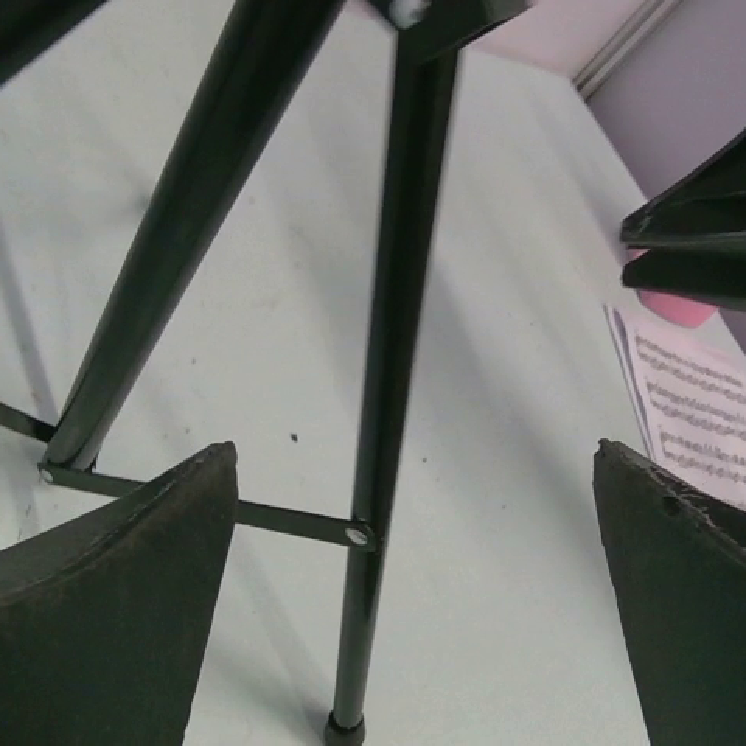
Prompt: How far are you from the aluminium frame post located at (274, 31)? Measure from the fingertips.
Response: Roughly 9.4 cm

